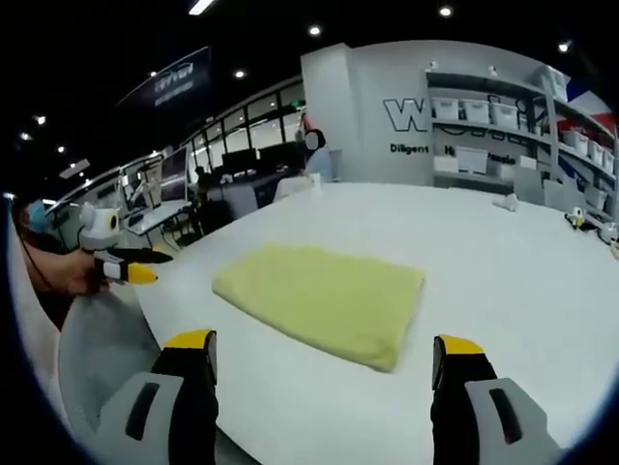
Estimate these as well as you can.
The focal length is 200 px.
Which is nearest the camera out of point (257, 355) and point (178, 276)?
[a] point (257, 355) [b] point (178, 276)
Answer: a
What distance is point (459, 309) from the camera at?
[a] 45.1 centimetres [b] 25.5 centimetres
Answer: b
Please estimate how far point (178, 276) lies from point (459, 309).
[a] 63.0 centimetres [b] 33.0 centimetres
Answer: a
